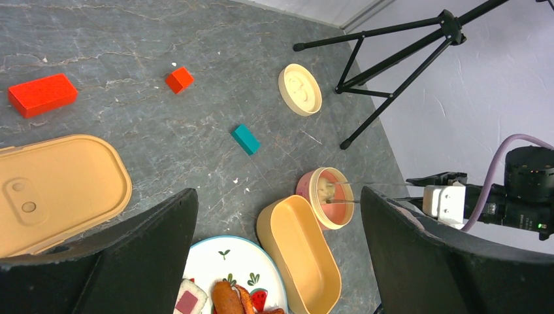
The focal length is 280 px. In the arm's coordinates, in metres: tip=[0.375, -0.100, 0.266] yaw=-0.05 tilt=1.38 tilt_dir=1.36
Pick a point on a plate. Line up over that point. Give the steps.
Plate: at (227, 258)
Spot straight below the gripper: (141, 247)
Error right in the picture ≈ 0.113 m
Error up in the picture ≈ -0.005 m
Picture right, in the arm's axes = (cos(yaw), sin(yaw)) = (cos(-0.05), sin(-0.05)) = (0.999, -0.050)
Picture up, in the arm's axes = (-sin(yaw), cos(yaw)) = (0.050, 0.999)
Move = error right × picture right + error up × picture up = 0.113 × (0.999, -0.050) + (-0.005) × (0.050, 0.999) = (0.113, -0.011) m
Goal = tip + move = (0.375, -0.100) + (0.113, -0.011) = (0.488, -0.111) m
Distance to move = √(0.113² + (-0.011)²) = 0.114 m
Lined up already (within 0.02 m)? 0.114 ≥ 0.02, so no
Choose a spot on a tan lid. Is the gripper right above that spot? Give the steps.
Tan lid: at (64, 176)
Spot straight below the gripper: (141, 247)
Error right in the picture ≈ -0.091 m
Error up in the picture ≈ 0.063 m
Picture right, in the arm's axes = (cos(yaw), sin(yaw)) = (cos(-0.05), sin(-0.05)) = (0.999, -0.050)
Picture up, in the arm's axes = (-sin(yaw), cos(yaw)) = (0.050, 0.999)
Move = error right × picture right + error up × picture up = -0.091 × (0.999, -0.050) + 0.063 × (0.050, 0.999) = (-0.088, 0.067) m
Goal = tip + move = (0.375, -0.100) + (-0.088, 0.067) = (0.287, -0.033) m
Distance to move = √((-0.088)² + 0.067²) = 0.111 m
Lined up (within 0.02 m)? 0.111 ≥ 0.02, so no
